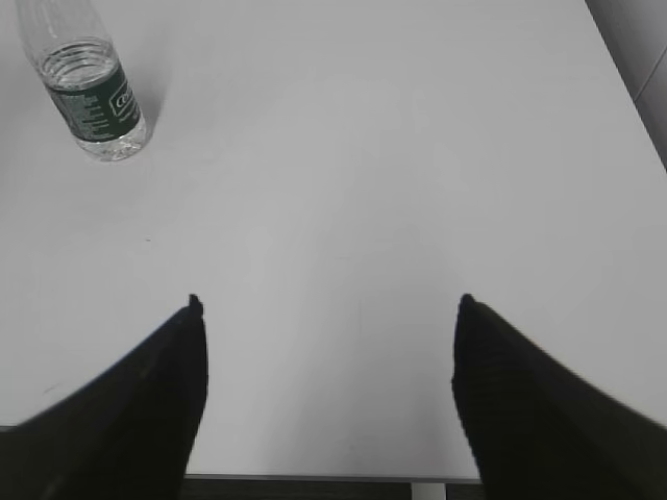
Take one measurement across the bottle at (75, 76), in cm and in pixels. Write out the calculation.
Physical size ≈ 6.0 cm
Edge pixels: (47, 92), (117, 53)
Size in pixels = √((117 − 47)² + (92 − 53)²) = 80 px
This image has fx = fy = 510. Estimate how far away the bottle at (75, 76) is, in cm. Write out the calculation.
Depth = focal length × physical size ÷ size in pixels = 510 × 6.0 ÷ 80 = 38.2 cm
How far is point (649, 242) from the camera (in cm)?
40.4
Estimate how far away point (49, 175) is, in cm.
43.8
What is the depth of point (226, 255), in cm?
39.3
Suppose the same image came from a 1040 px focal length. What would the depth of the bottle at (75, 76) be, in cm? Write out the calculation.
Depth = focal length × physical size ÷ size in pixels = 1040 × 6.0 ÷ 80 = 78.0 cm
